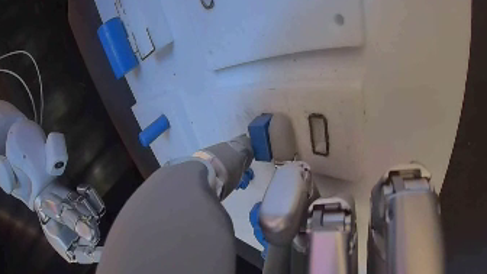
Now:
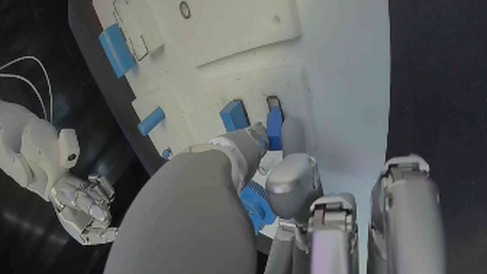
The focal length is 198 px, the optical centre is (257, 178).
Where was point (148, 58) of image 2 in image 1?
[153, 57]
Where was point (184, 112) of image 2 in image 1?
[193, 123]
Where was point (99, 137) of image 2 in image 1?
[95, 140]
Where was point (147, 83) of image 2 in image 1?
[150, 86]
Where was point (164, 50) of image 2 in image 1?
[173, 47]
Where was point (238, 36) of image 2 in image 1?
[279, 35]
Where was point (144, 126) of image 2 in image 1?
[145, 136]
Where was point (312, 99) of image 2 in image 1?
[366, 122]
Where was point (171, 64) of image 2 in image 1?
[181, 66]
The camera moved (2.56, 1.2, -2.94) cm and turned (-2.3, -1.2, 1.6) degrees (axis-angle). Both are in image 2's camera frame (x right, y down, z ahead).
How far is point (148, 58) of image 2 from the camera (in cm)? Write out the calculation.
Same point in image 1: (153, 57)
Lens distortion: too large to triangulate
Depth by eye: about 21.7 cm
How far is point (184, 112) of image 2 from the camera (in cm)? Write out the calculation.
Same point in image 1: (193, 123)
Lens distortion: too large to triangulate
Depth by eye: about 23.7 cm
